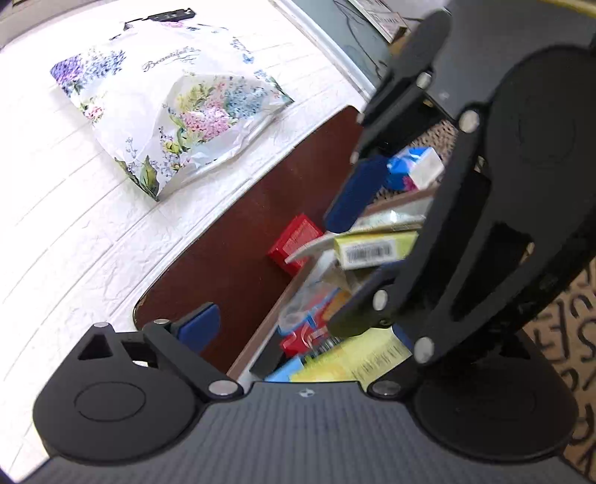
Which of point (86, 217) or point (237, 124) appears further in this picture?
point (237, 124)

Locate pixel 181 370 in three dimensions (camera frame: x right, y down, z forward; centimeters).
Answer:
(-3.3, 3.4, 6.7)

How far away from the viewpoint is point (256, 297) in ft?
1.947

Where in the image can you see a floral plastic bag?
[174,108]

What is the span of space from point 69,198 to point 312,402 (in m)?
0.576

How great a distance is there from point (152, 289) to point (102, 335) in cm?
43.7

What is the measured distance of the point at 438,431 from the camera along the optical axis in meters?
0.042

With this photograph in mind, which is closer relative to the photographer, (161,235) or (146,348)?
(146,348)

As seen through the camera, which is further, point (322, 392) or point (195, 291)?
point (195, 291)

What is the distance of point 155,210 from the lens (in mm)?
513

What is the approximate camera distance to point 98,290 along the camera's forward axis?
15.89 inches

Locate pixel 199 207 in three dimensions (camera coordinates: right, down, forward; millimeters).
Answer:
(-220, -87, 581)

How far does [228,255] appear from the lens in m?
0.578

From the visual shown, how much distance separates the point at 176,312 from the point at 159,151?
324 mm

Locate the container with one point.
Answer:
(260,343)

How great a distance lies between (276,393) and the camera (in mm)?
61

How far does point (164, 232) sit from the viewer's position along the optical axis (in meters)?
0.518

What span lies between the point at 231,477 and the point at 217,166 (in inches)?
25.42

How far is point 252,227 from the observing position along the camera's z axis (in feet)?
2.076
